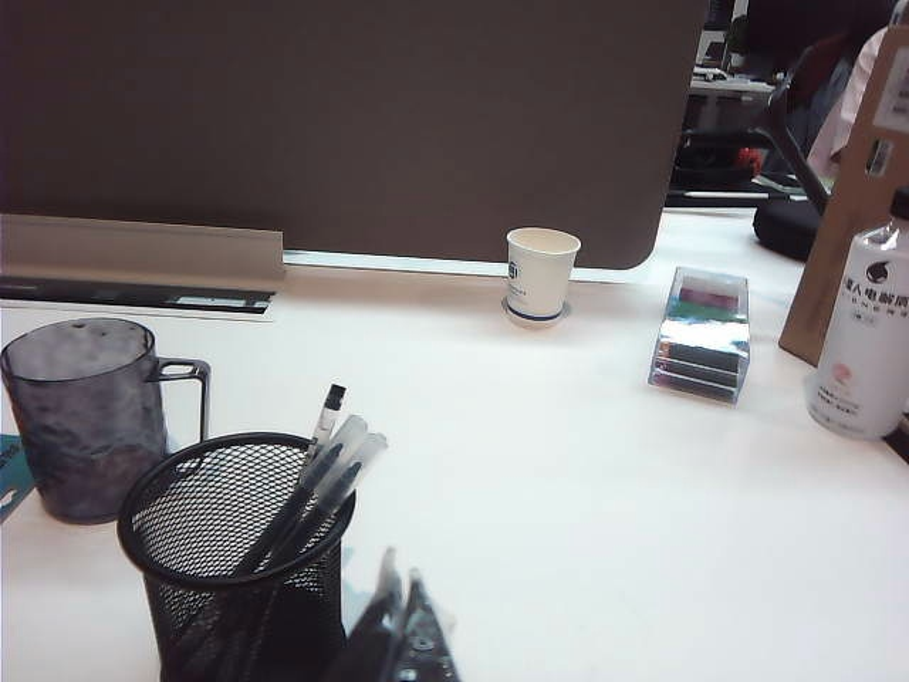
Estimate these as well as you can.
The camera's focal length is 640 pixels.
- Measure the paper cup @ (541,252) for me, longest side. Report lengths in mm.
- ~96 millimeters.
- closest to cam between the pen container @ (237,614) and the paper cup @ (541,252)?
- The pen container.
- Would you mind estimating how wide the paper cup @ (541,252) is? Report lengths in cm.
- ~5.8 centimeters.
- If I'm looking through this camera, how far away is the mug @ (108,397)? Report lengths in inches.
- ~13.6 inches.
